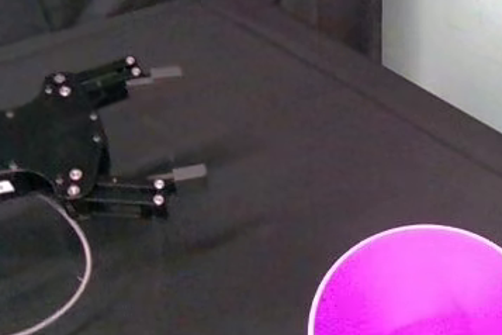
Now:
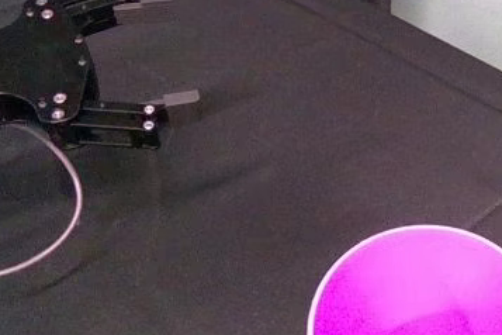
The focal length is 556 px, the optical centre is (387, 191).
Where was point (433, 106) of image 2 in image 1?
[427, 163]
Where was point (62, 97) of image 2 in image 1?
[78, 173]
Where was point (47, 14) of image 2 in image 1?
[64, 91]
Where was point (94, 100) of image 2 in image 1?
[107, 175]
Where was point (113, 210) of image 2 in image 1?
[118, 267]
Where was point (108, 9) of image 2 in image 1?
[121, 83]
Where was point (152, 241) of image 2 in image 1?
[156, 299]
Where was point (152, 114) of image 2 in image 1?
[162, 189]
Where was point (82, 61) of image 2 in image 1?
[96, 137]
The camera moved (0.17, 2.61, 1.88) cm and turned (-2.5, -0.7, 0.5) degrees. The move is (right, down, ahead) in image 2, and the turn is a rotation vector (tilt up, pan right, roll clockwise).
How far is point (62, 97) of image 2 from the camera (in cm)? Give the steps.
Same point in image 1: (78, 173)
Lens distortion: small
With the camera's turn undone = (78, 173) rotated by (2.5, 0.7, -0.5) degrees = (86, 152)
Shift in y = 152 - 97 = 55 px
Pixels from centre = 152 - 191 = -39 px
Depth = (focal length * move down - pixels from centre * move ahead) / shift = (556 * 2.61 - (-39) * 1.88) / 55 = (1451.16 - (-73.32)) / 55 = 1524.48 / 55 = 27.7 cm
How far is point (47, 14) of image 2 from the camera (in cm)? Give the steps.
Same point in image 1: (64, 91)
Lens distortion: too large to triangulate
Estimated depth: about 30.0 cm
